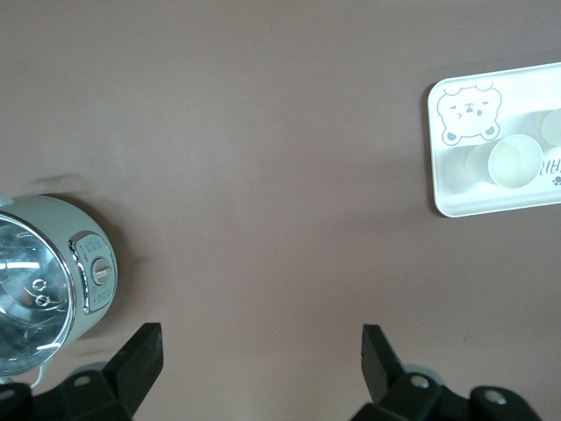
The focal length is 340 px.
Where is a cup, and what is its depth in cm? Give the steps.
Location: (514, 163)
Endpoints: (498, 140), (513, 187)
Apparent span = √((513 - 498)² + (187 - 140)²) = 49 px
Actual span ≈ 7.2 cm
Distance = focal length · actual span / apparent span = 340 · 7.2 / 49 = 50.0 cm
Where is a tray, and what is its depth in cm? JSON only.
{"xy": [456, 197], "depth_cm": 56.1}
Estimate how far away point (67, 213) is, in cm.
51.6
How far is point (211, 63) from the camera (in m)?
0.537
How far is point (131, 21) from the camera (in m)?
0.528
